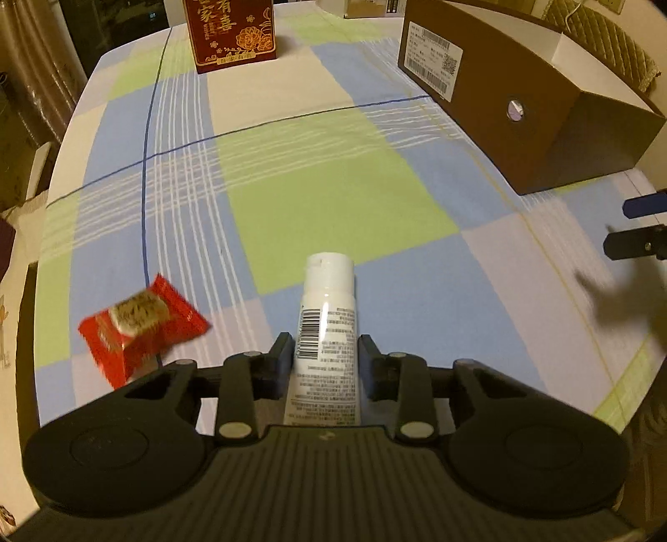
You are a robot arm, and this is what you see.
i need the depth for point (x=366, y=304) 18.6 centimeters
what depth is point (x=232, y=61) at 32.3 centimeters
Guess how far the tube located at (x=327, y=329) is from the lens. 14.5 centimeters
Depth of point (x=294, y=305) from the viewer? 18.4 centimeters
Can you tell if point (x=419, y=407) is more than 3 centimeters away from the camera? Yep
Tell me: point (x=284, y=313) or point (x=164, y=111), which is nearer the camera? Point (x=284, y=313)
